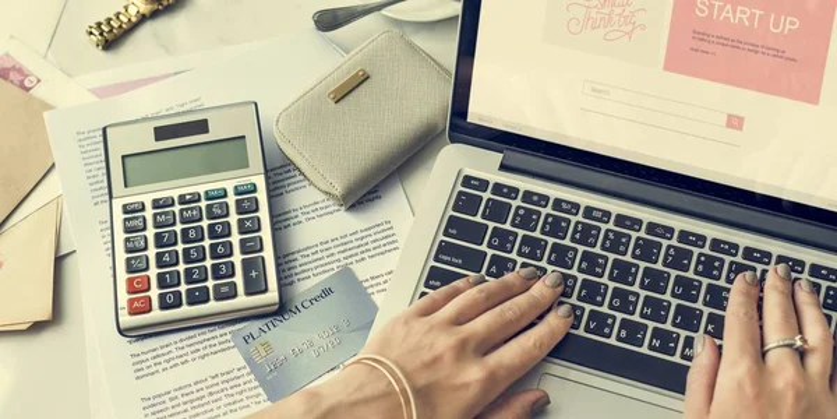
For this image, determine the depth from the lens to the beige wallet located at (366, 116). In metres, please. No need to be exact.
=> 0.89 metres.
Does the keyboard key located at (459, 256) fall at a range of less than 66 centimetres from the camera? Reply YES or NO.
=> NO.
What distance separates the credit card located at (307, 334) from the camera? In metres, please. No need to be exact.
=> 0.86 metres.
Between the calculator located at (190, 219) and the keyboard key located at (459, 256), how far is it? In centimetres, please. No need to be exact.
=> 17 centimetres.
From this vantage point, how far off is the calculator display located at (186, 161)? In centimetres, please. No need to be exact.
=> 89 centimetres.
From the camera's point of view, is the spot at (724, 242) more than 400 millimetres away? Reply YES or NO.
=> YES.
